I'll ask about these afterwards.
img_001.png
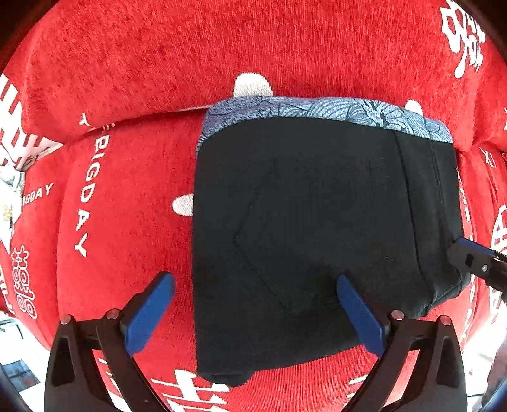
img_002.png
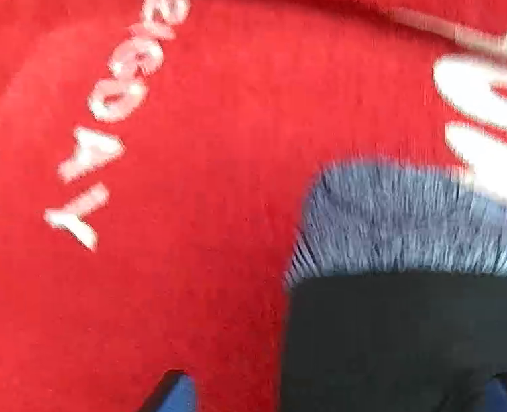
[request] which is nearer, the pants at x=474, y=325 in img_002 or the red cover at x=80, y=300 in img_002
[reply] I'd say the pants.
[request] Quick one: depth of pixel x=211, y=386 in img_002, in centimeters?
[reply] Estimated at 18.2 centimetres.
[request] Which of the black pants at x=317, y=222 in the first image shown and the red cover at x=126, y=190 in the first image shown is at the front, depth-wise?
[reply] Should be the black pants.
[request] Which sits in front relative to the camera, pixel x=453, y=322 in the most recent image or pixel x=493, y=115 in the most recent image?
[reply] Pixel x=453, y=322 in the most recent image is closest.
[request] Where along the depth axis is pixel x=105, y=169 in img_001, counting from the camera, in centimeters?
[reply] Around 22.2 centimetres.
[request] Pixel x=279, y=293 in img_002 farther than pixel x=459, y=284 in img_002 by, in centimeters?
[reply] Around 8.1 centimetres, I think.
